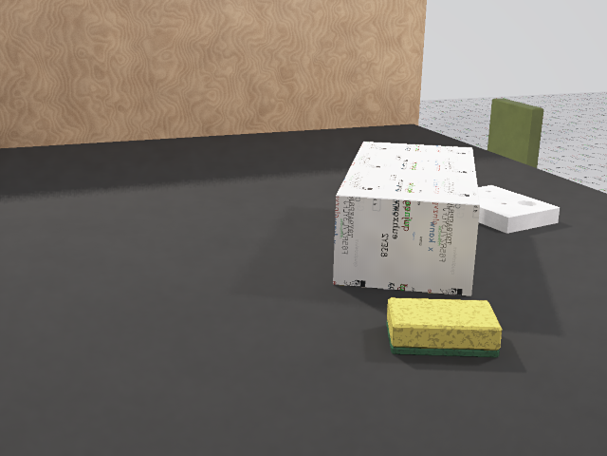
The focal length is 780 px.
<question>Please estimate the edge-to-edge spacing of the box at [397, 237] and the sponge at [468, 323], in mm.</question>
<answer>Approx. 67 mm.</answer>
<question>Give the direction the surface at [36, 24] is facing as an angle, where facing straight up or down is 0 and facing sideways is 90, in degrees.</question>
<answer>Approx. 90°.</answer>
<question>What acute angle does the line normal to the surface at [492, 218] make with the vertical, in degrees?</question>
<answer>Approx. 90°.</answer>
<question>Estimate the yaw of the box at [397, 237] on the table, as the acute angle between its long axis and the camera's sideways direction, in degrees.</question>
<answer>Approx. 80°.</answer>
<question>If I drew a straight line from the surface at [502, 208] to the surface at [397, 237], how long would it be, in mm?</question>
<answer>Approx. 267 mm.</answer>
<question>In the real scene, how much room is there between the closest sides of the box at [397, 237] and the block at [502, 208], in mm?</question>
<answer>Approx. 6 mm.</answer>
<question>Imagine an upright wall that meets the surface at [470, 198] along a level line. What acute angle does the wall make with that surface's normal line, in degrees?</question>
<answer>Approx. 0°.</answer>
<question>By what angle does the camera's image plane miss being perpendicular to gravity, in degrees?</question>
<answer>Approx. 72°.</answer>
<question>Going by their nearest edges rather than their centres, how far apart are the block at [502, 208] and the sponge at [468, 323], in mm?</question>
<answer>Approx. 274 mm.</answer>
